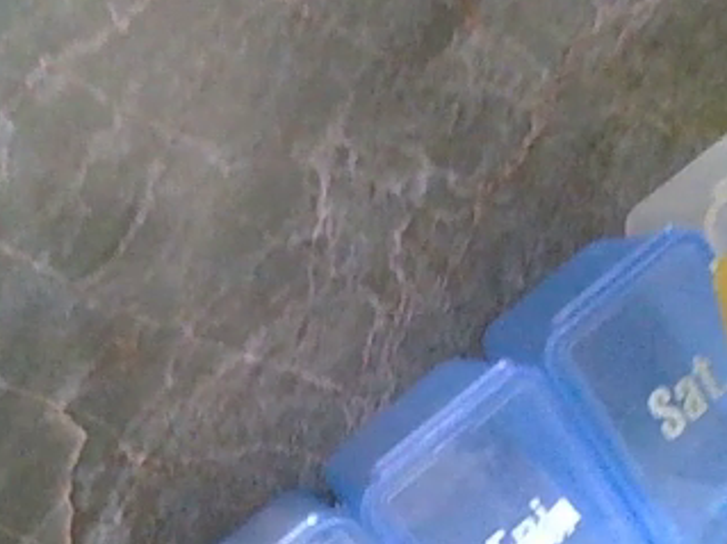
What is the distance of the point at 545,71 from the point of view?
13.2 centimetres

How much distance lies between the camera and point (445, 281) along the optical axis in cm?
12.7

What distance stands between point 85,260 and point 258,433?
31 mm

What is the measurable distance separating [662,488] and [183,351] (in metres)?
0.06

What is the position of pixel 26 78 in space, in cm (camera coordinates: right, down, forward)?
(-4.0, -2.3, 10.9)

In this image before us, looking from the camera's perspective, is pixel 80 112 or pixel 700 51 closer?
pixel 80 112

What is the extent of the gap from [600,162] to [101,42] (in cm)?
7.2

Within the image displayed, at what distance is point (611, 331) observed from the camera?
109 millimetres

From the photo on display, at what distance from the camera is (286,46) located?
12.0 cm

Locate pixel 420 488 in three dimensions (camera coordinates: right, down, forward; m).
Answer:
(0.007, 0.025, 0.102)

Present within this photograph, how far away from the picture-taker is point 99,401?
111 millimetres

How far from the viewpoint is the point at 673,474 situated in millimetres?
111

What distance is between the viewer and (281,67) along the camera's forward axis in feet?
0.39

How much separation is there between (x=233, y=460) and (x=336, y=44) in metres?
0.06

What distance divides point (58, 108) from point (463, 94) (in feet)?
0.18

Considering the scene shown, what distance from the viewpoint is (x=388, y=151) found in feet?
0.41

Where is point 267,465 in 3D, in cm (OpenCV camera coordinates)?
(-1.3, 2.6, 11.8)

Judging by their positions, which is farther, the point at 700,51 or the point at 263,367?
the point at 700,51

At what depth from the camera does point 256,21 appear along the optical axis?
0.12 meters
